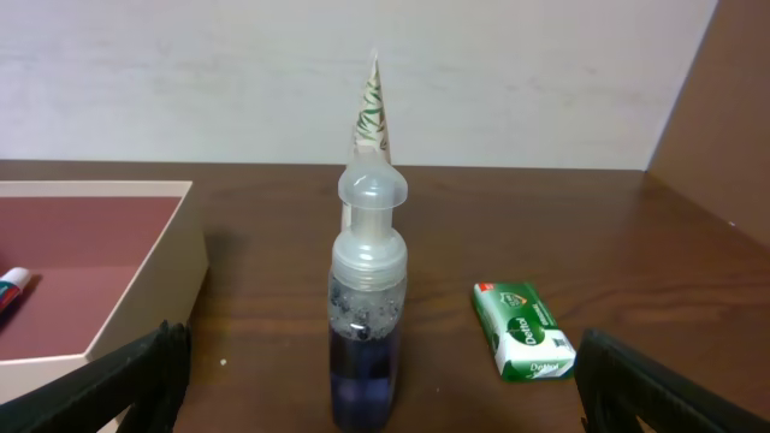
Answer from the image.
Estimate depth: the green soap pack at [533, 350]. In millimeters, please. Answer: 282
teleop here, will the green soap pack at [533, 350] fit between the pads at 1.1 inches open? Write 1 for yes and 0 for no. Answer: 0
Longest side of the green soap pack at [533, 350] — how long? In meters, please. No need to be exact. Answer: 0.08
